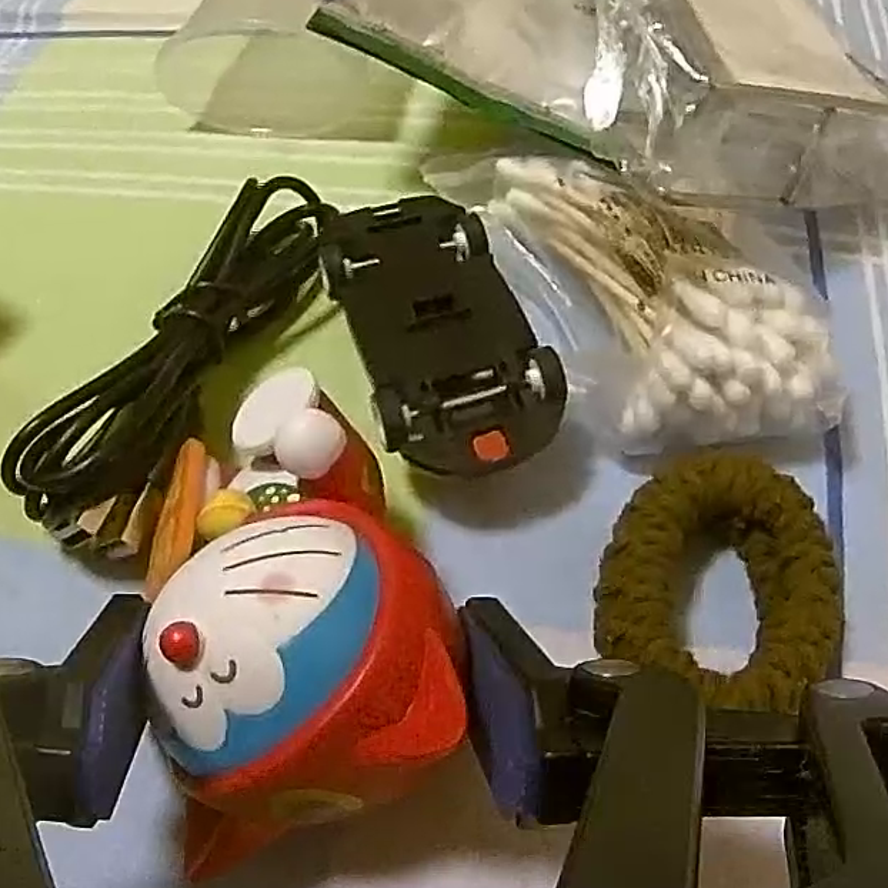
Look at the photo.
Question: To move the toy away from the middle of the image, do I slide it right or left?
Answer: left

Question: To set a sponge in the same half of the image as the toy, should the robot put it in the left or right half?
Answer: left

